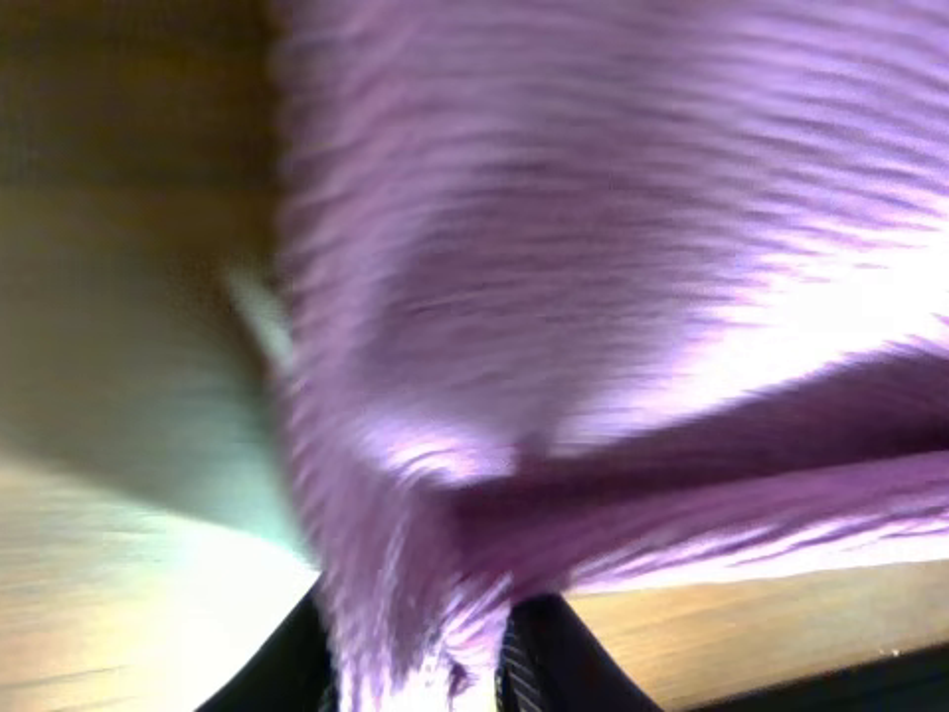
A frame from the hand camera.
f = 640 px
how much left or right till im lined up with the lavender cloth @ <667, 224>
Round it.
1 in right.

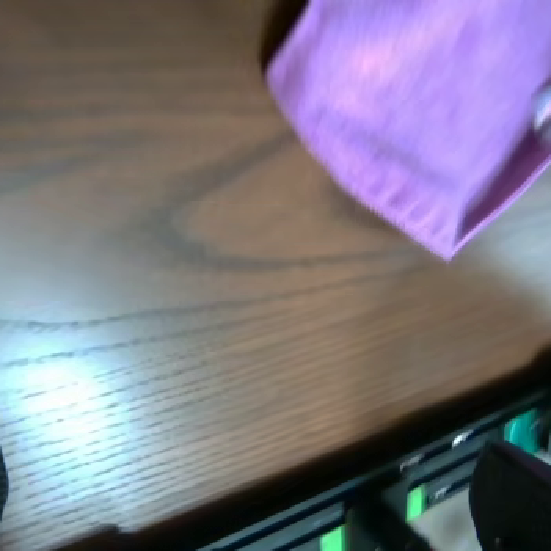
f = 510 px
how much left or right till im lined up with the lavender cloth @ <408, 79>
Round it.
3 in right.

